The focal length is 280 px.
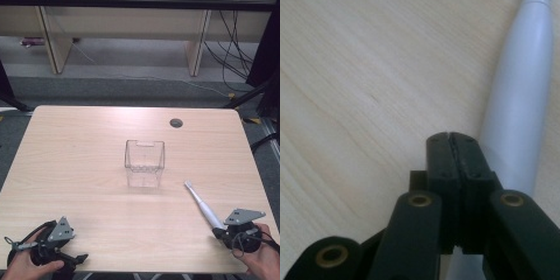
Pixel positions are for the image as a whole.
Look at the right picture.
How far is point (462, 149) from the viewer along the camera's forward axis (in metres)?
0.09

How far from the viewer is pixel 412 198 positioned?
0.07 meters

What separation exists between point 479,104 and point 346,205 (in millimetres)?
78

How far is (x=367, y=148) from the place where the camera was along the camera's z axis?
129mm

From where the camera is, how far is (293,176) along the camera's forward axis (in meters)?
0.12

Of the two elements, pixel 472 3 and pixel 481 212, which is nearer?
pixel 481 212

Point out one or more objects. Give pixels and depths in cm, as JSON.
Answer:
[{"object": "white toothbrush", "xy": [519, 103], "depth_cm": 12.4}]

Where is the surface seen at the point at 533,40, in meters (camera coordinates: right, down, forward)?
(0.056, -0.049, 0.135)

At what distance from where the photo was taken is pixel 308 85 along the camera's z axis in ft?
0.46

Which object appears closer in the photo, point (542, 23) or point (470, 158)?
point (470, 158)

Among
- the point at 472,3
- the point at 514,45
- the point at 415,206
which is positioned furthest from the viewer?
the point at 472,3

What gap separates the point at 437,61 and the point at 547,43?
5.6 centimetres

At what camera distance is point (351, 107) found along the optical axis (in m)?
0.14

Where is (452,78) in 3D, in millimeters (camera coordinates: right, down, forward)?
(17, -32, 142)

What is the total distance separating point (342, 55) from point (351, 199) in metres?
0.08

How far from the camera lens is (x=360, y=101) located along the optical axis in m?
0.14

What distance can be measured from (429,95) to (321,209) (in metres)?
0.07

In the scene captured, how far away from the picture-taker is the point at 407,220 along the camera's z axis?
0.208ft
